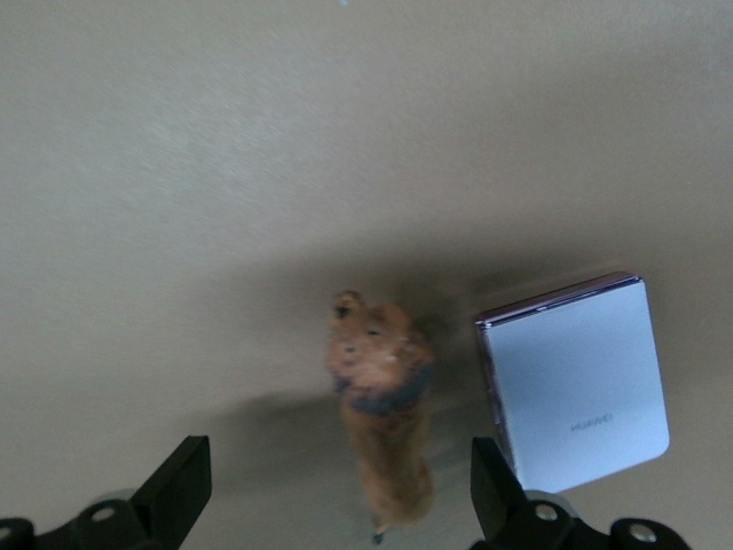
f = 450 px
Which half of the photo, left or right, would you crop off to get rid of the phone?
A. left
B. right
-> B
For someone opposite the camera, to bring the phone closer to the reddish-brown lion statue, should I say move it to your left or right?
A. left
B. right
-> B
